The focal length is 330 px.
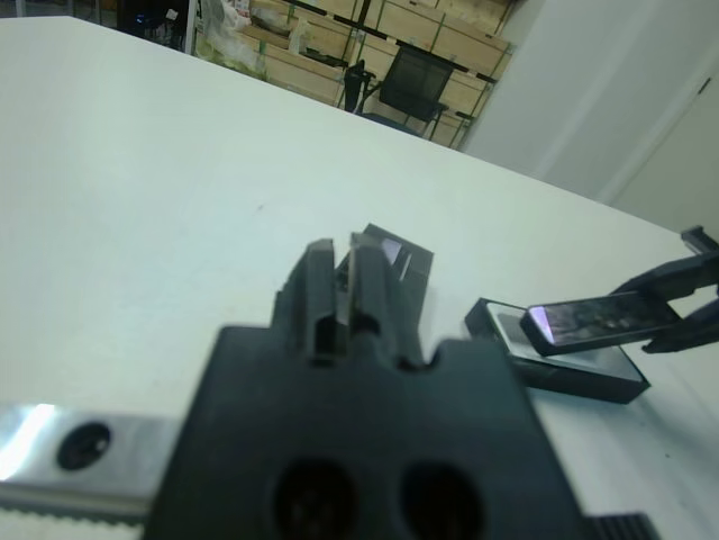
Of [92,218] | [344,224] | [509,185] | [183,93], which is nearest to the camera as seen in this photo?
[92,218]

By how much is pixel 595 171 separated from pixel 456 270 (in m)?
3.647

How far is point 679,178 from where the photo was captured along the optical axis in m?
2.591

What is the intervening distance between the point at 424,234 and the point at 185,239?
0.214 meters

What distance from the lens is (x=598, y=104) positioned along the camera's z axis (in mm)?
2762

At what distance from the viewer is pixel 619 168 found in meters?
2.966

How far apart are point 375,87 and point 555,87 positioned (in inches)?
60.04

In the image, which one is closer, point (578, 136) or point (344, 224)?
point (344, 224)

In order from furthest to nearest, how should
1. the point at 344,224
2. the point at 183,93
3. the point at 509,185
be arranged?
the point at 509,185, the point at 183,93, the point at 344,224

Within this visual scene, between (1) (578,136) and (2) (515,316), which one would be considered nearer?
(2) (515,316)

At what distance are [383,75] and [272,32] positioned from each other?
109.9 cm

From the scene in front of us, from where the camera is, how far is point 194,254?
0.660 feet

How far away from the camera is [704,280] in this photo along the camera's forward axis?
0.625 ft

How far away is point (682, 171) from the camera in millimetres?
2576

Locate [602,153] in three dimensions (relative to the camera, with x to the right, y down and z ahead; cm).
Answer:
(233.0, -106.5, 294.0)

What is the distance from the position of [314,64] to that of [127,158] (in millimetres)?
3005

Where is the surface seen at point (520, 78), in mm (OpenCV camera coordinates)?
(1515, -1654, 2804)

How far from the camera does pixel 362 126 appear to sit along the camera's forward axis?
1.980 ft

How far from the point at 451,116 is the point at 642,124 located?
1592 millimetres

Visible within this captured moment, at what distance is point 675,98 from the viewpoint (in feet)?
8.569

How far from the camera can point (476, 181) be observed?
0.558m

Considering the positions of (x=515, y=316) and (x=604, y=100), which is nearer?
(x=515, y=316)

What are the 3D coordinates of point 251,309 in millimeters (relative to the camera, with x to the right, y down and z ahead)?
(-50, 21, 181)
